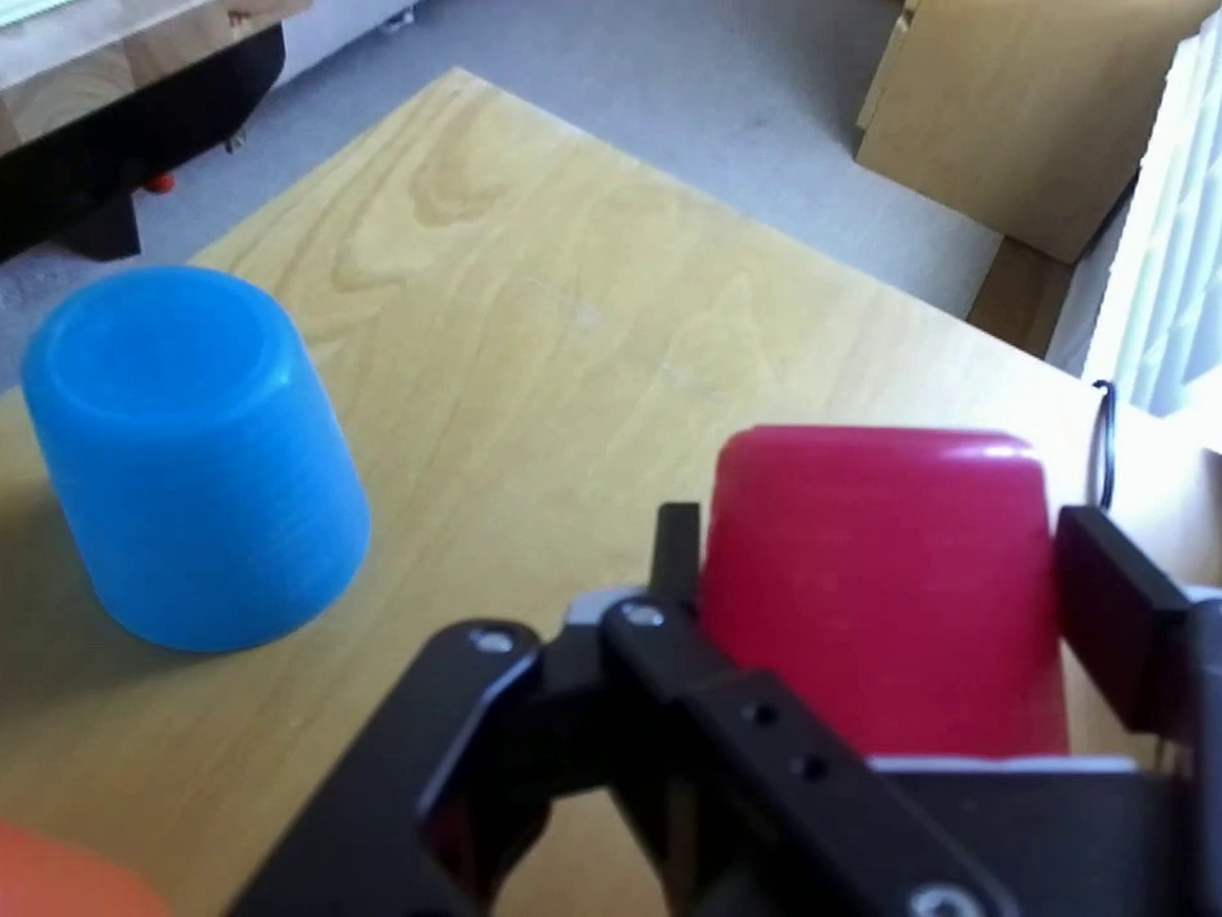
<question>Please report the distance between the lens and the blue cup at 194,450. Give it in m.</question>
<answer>around 0.206 metres</answer>
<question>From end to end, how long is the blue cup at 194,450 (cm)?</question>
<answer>around 10.2 centimetres</answer>
